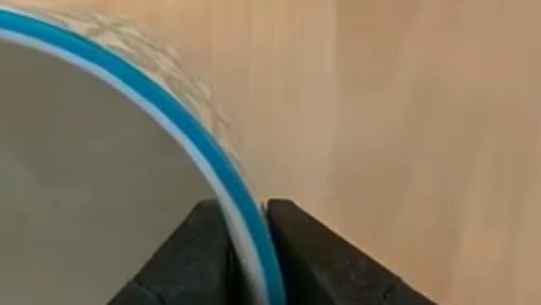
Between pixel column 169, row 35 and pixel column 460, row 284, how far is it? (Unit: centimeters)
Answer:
11.4 centimetres
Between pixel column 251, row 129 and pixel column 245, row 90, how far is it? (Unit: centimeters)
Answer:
1.2 centimetres
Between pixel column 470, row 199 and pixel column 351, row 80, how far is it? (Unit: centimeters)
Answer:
4.9 centimetres
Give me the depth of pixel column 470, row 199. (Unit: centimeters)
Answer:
19.6 centimetres
